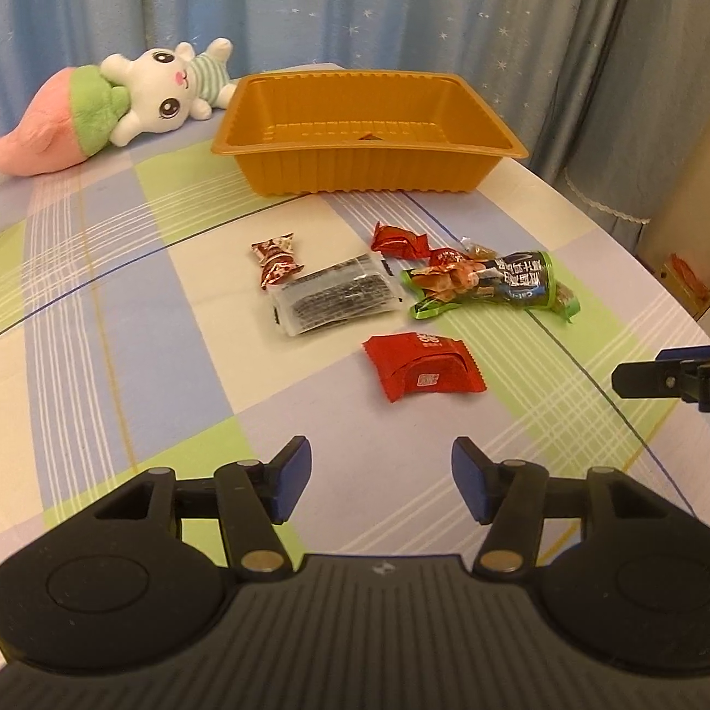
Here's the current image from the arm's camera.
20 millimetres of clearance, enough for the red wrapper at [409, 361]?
no
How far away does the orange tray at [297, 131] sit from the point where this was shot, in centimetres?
42.8 centimetres
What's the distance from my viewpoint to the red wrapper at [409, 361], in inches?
9.3 inches
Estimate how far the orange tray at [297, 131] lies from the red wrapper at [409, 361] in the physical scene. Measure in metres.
0.345 metres
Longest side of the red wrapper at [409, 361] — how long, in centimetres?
6.0 centimetres
